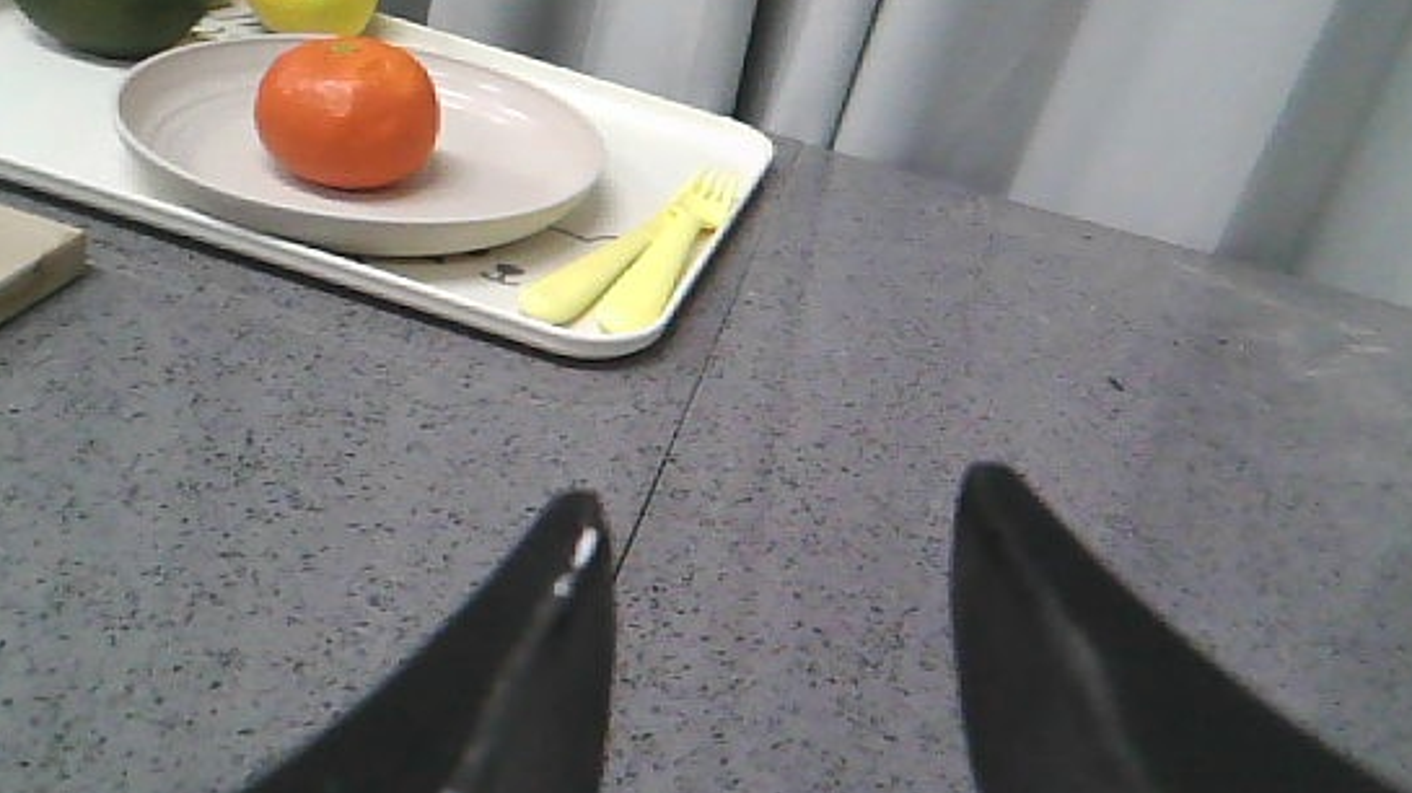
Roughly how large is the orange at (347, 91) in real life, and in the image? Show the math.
True size ≈ 6.4 cm
Edge pixels: (347, 37), (347, 187)
Size in pixels = 187 − 37 = 150 px
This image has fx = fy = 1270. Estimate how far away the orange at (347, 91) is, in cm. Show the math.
Distance from the camera = focal length × true size / size in pixels = 1270 × 6.4 / 150 = 54.2 cm
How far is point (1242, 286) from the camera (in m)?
0.68
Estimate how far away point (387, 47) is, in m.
0.55
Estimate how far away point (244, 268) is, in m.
0.48
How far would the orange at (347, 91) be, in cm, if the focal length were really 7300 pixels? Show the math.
Distance from the camera = focal length × true size / size in pixels = 7300 × 6.4 / 150 = 311.5 cm
